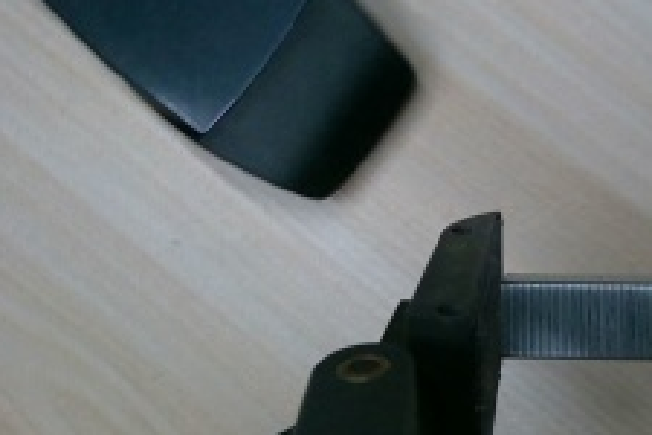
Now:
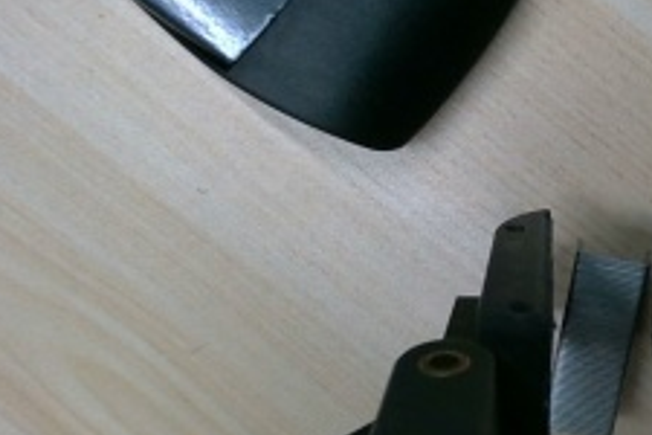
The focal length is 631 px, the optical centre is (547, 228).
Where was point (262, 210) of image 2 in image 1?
[221, 254]
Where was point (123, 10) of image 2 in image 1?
[130, 108]
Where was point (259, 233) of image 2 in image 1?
[217, 273]
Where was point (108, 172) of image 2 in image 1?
[104, 230]
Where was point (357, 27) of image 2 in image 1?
[294, 107]
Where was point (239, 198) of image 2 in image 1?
[204, 246]
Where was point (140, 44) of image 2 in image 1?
[140, 132]
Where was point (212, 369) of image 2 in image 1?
[170, 393]
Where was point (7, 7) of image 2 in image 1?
[45, 109]
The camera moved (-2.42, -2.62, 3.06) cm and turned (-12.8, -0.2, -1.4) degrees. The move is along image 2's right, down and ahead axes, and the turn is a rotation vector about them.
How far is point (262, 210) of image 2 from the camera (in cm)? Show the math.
Same point in image 1: (221, 254)
Lens distortion: small
With the camera's turn undone = (221, 254) rotated by (12.8, 0.2, 1.4) degrees = (219, 104)
Parallax in y = 104 - 210 = -106 px
Pixels from centre = 104 - 228 = -124 px
Depth = (focal length × move down - pixels from centre × move ahead) / parallax = (631 × (-2.62) - (-124) × 3.06) / (-106) = (-1653.22 - (-379.44)) / (-106) = -1273.78 / (-106) = 12.0 cm
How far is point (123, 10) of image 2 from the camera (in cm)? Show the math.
Same point in image 1: (130, 108)
Lens distortion: small
With the camera's turn undone = (130, 108) rotated by (12.8, 0.2, 1.4) degrees = (108, -58)
Parallax in y = -58 - 10 = -68 px
Pixels from centre = -58 - 228 = -286 px
Depth = (focal length × move down - pixels from centre × move ahead) / parallax = (631 × (-2.62) - (-286) × 3.06) / (-68) = (-1653.22 - (-875.16)) / (-68) = -778.06 / (-68) = 11.4 cm
